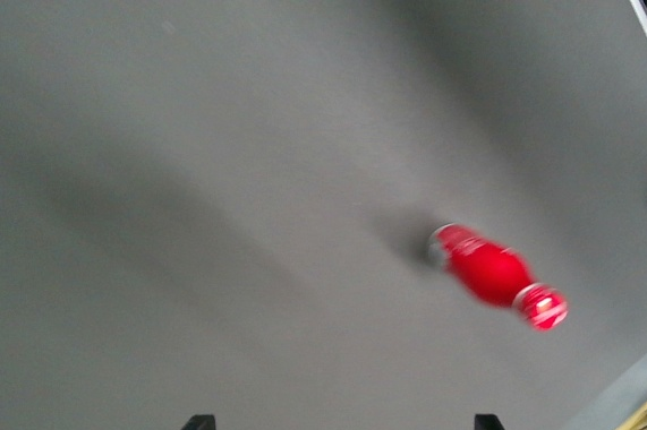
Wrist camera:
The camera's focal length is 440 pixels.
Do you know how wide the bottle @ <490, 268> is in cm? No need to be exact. 5
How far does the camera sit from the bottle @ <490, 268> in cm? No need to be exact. 36
